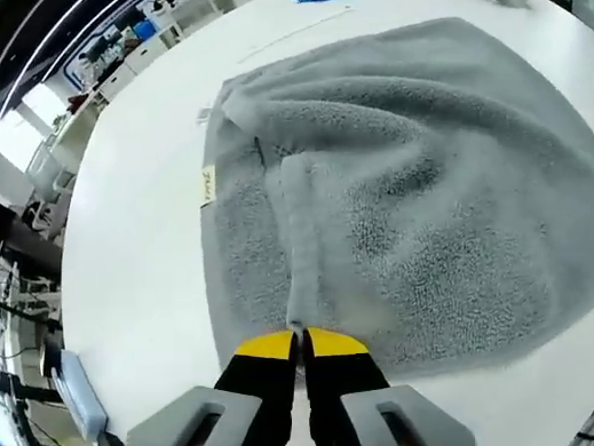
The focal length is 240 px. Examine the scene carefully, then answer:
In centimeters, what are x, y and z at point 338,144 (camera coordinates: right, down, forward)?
(2.7, -5.2, 15.3)

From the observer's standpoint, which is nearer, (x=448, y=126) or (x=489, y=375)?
(x=489, y=375)

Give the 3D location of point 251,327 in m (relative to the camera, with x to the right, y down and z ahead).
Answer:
(-0.026, 0.059, 0.126)

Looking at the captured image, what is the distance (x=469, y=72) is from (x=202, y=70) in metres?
0.406

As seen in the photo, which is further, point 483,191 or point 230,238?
point 230,238

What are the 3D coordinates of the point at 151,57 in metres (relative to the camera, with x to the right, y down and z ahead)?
(-1.438, -1.579, 1.615)

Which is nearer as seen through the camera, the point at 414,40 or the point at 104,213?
the point at 414,40

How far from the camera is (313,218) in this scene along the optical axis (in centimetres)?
13.9

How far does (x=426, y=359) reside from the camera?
0.093 m

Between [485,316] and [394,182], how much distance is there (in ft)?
0.300

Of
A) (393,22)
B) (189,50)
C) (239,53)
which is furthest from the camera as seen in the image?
(189,50)

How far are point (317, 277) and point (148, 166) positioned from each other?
0.256 meters

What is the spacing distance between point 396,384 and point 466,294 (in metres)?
0.058

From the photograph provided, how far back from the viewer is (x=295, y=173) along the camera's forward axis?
0.508ft

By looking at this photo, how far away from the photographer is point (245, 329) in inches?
5.01

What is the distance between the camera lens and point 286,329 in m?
0.119

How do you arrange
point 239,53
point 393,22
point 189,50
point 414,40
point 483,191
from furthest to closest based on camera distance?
point 189,50, point 239,53, point 393,22, point 414,40, point 483,191

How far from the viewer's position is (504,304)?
86mm

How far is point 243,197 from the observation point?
164mm

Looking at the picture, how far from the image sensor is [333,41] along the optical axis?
248mm

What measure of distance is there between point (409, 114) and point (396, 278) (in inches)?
4.31

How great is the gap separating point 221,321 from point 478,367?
0.499 ft

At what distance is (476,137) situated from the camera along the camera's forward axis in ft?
0.410
